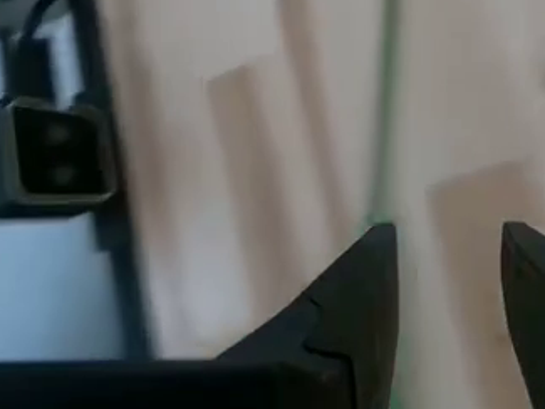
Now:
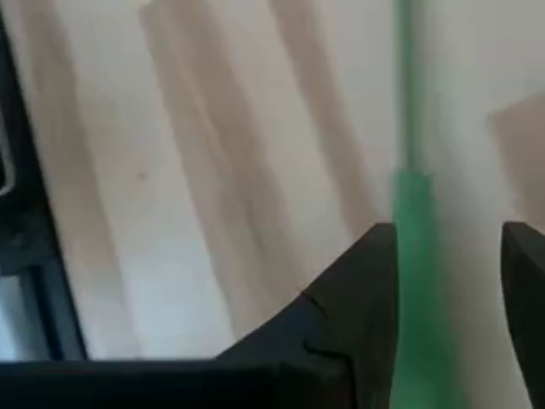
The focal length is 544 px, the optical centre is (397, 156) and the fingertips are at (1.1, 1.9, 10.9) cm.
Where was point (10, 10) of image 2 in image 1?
[115, 59]
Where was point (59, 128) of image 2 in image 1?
[143, 144]
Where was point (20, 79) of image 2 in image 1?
[118, 112]
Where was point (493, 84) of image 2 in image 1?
[432, 166]
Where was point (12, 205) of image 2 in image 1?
[111, 202]
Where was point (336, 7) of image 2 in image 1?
[339, 101]
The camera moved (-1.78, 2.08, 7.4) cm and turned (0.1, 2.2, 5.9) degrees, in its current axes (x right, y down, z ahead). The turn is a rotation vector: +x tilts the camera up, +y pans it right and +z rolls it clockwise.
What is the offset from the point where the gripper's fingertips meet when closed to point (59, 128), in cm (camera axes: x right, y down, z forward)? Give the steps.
Same point in image 1: (143, 144)
Lens distortion: small
Without the rotation = (143, 144) rotated by (-0.1, -2.2, -5.9) degrees = (117, 172)
Disparity in x = 117 - 59 = 58 px
Pixels from centre = 117 - 397 = -280 px
Depth = (focal length × move right - pixels from centre × move ahead) / disparity = (544 × (-1.78) - (-280) × 7.4) / 58 = (-968.32 - (-2072)) / 58 = 1103.68 / 58 = 19.0 cm
Right of the camera ≈ -12.0 cm
Down from the camera ≈ -1.0 cm
Offset = (right, down, depth) - fingertips = (-12.0, -1.0, 19.0) - (1.1, 1.9, 10.9) = (-13.1, -2.9, 8.1) cm
Between the fingers? no
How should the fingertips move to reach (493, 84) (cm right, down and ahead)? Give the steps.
Same point in image 1: (432, 166)
Lens distortion: small
Without the rotation = (432, 166) rotated by (-0.1, -2.2, -5.9) degrees = (412, 164)
Disparity in x = 412 - 493 = -81 px
Pixels from centre = 412 - 397 = 15 px
Depth = (focal length × move right - pixels from centre × move ahead) / disparity = (544 × (-1.78) - 15 × 7.4) / (-81) = (-968.32 - 111) / (-81) = -1079.32 / (-81) = 13.3 cm
Right of the camera = (x - centre x) × depth / focal length = (493 - 397) × 13.3 / 544 = 2.3 cm
Down from the camera = (y - centre y) × depth / focal length = (84 - 156) × 13.3 / 544 = -1.8 cm
Offset = (right, down, depth) - fingertips = (2.3, -1.8, 13.3) - (1.1, 1.9, 10.9) = (1.2, -3.7, 2.4) cm
Between the fingers? no
